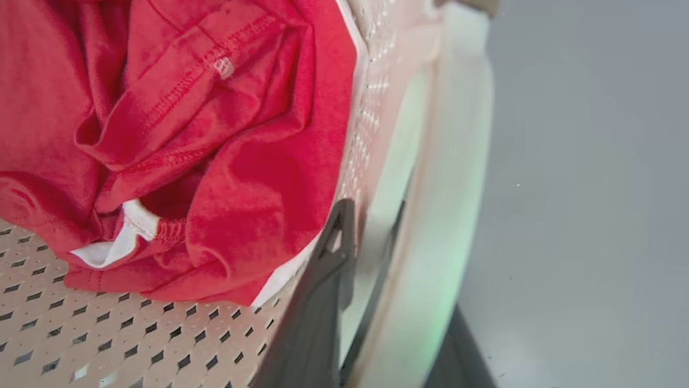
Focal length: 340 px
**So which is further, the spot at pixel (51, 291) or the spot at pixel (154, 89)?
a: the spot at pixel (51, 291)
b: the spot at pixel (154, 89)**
a

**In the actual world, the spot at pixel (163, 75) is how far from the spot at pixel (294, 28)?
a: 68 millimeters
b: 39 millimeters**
a

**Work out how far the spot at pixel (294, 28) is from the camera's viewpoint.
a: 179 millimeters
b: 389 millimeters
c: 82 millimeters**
a

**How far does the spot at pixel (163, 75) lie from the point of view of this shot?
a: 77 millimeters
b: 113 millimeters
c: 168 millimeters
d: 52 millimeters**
c

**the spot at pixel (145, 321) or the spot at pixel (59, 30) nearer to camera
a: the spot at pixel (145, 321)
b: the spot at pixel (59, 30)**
b

